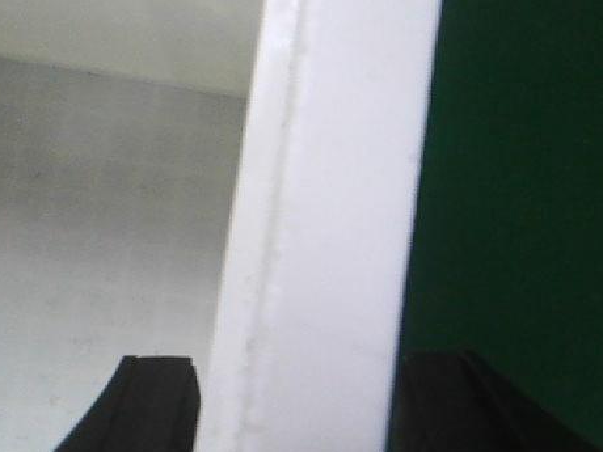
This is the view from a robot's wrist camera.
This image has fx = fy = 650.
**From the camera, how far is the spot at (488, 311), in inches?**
13.6 inches

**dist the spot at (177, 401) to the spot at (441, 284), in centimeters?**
26.2 centimeters

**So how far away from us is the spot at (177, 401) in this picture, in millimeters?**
103 millimeters

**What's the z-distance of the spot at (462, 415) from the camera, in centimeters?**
9.9 centimeters

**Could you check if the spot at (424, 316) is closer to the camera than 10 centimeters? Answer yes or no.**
No

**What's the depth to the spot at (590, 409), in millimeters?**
342 millimeters

